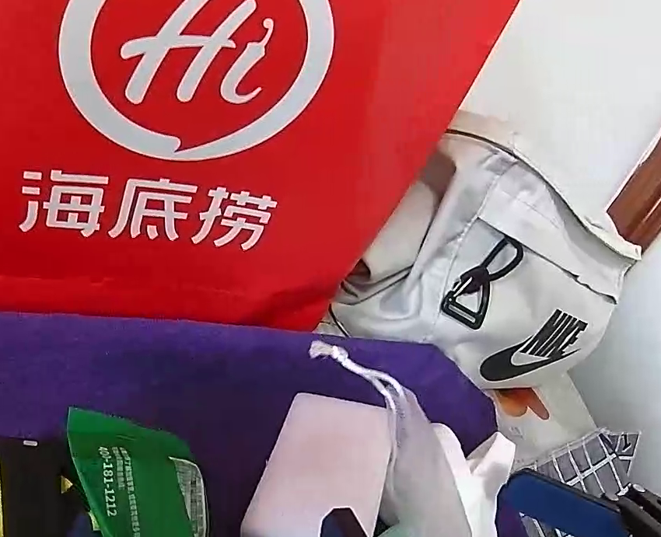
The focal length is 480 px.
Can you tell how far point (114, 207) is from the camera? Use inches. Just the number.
6.3
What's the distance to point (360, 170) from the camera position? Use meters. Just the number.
0.200
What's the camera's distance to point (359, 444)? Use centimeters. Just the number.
19.7
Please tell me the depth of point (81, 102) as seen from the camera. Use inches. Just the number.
5.1
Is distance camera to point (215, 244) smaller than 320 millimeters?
Yep.
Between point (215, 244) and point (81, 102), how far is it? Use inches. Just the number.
3.2
